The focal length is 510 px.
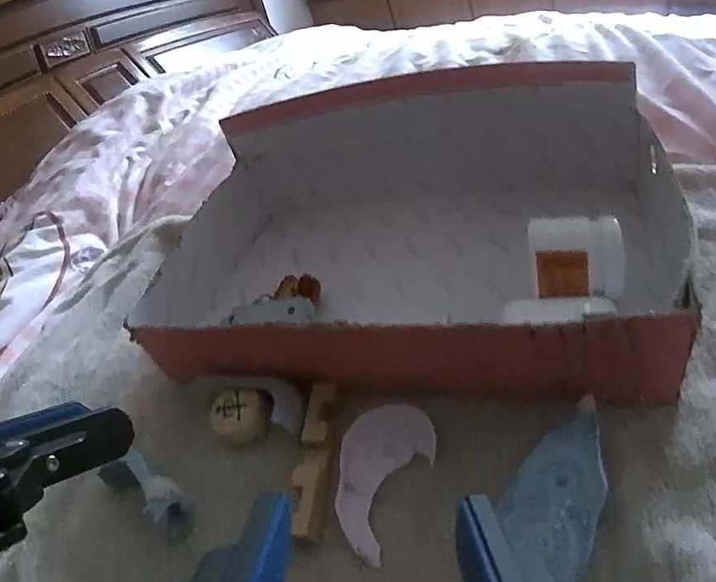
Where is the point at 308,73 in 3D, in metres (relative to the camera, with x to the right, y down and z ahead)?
(-0.074, -0.328, 0.707)

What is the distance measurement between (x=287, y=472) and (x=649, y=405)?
0.529ft

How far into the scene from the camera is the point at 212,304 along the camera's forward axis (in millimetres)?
330

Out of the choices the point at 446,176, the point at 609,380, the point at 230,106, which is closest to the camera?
the point at 609,380

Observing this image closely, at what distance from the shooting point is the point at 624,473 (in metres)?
0.164

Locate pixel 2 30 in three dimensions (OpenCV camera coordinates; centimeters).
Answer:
(-86.6, -69.5, 90.4)

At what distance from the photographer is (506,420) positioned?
19.8cm

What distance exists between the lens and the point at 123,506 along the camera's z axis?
0.753 ft

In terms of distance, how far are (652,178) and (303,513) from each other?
24.8 cm

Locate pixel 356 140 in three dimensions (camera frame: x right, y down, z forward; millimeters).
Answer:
(-1, -101, 328)

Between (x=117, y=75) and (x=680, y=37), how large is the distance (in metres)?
1.267

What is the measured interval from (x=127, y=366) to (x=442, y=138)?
25.3 cm

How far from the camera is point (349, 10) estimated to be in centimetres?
225.5

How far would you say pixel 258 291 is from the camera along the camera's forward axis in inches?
12.68

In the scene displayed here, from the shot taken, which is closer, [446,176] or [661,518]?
[661,518]

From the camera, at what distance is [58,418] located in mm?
166

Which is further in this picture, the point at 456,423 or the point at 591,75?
the point at 591,75

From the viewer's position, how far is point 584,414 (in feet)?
0.582

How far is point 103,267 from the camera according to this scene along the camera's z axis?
0.458 metres

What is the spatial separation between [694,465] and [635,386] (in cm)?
4.0

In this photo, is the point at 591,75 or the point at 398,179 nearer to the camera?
the point at 591,75

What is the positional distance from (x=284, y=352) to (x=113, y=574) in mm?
142

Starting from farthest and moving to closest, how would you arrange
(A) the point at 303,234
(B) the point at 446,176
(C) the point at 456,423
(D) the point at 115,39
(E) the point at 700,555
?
(D) the point at 115,39, (A) the point at 303,234, (B) the point at 446,176, (C) the point at 456,423, (E) the point at 700,555
